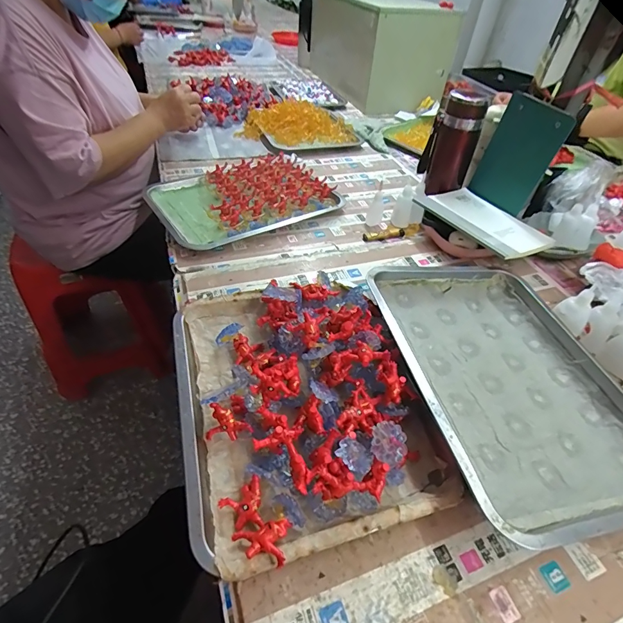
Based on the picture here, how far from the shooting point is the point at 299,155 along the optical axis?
0.980 metres

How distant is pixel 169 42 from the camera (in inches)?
88.30

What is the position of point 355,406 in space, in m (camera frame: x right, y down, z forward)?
(0.045, 0.097, 0.379)

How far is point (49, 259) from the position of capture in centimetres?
88.1

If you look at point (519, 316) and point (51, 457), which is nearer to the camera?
point (519, 316)

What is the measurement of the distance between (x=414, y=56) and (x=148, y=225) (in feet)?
3.255

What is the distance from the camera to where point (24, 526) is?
92.9 centimetres

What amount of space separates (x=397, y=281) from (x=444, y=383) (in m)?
0.159

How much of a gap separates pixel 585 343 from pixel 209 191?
28.54 inches

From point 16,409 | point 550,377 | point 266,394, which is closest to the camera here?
point 266,394

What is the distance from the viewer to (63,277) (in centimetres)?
97.2

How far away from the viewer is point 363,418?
1.215 feet

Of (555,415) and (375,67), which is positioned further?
(375,67)

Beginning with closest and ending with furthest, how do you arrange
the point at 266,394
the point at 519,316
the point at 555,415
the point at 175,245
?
the point at 266,394
the point at 555,415
the point at 519,316
the point at 175,245

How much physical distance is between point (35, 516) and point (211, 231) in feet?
2.880

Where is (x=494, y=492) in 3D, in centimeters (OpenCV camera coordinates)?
(16.8, 16.6, 34.2)

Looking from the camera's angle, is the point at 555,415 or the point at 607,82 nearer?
the point at 555,415

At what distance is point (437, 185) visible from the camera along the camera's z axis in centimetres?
72.4

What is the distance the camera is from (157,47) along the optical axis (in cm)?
202.9

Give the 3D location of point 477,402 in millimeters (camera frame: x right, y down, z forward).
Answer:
(186, 102, 419)

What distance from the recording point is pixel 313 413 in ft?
1.161

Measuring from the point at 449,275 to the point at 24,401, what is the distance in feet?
4.334

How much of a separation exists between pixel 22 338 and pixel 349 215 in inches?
51.35
